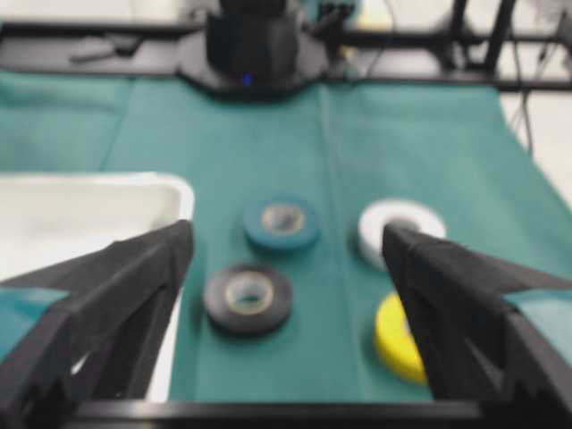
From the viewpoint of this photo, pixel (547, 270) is 512 millimeters away.
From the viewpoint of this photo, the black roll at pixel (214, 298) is 450 millimeters away.
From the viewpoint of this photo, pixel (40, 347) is 88 millimeters away.
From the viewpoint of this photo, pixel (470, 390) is 122 millimeters away.
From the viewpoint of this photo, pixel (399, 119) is 723 millimeters away.
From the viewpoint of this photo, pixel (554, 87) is 832 millimeters away.
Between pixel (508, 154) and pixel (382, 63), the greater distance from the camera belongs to pixel (382, 63).
